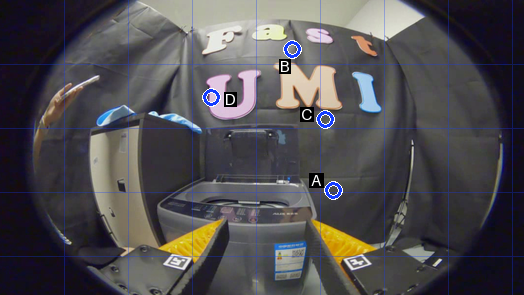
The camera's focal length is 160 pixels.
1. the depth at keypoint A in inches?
27.0 inches.
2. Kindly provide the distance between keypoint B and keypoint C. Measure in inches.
19.6 inches.
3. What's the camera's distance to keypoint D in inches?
30.3 inches.
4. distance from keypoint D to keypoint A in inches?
32.0 inches.
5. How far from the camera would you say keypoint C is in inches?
27.6 inches.
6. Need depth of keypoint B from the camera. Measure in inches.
28.5 inches.
